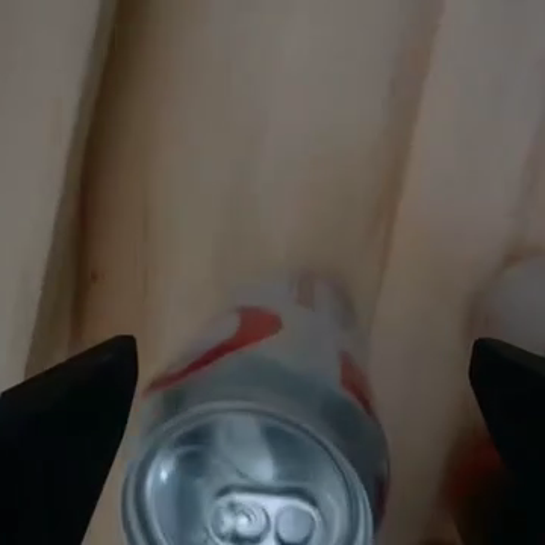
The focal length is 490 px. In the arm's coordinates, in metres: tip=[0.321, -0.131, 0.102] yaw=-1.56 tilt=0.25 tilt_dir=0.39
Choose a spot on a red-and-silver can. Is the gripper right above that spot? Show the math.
Red-and-silver can: pixel (258, 456)
Spot straight below the gripper: (309, 354)
Gap right in the image ≈ -0.010 m
Gap up in the image ≈ -0.019 m
Image right, in the arm's axes = (cos(yaw), sin(yaw)) = (cos(-1.56), sin(-1.56)) = (0.011, -1.000)
Image up, in the arm's axes = (-sin(yaw), cos(yaw)) = (1.000, 0.011)
Move = gap right · image right + gap up · image up = -0.010 · (0.011, -1.000) + (-0.019) · (1.000, 0.011) = (-0.019, 0.010) m
Target = tip + move = (0.321, -0.131) + (-0.019, 0.010) = (0.302, -0.121) m
Length of the move = √((-0.019)² + 0.010²) = 0.021 m
Lined up (within 0.02 m)? 0.021 ≥ 0.02, so no
